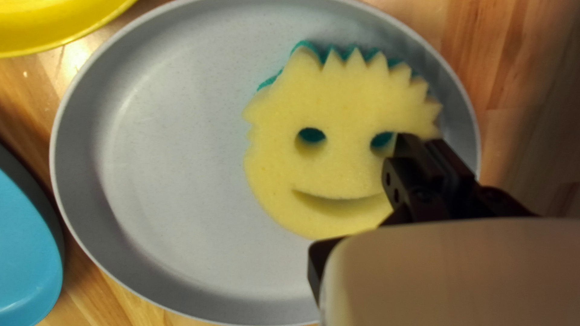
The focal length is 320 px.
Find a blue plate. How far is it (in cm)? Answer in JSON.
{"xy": [31, 235], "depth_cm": 22.4}
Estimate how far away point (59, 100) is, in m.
0.18
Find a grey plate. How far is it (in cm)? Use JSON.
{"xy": [172, 226], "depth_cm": 22.7}
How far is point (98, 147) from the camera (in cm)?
18.8
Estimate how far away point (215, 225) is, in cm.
22.9
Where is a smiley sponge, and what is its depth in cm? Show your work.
Pixel: (327, 112)
Endpoints: (278, 222), (384, 55)
Size in pixels = sqrt((384 - 278)^2 + (222 - 55)^2) = 198 px
Physical size ≈ 9.5 cm
Distance = focal length * physical size / size in pixels = 320 * 9.5 / 198 = 15.4 cm
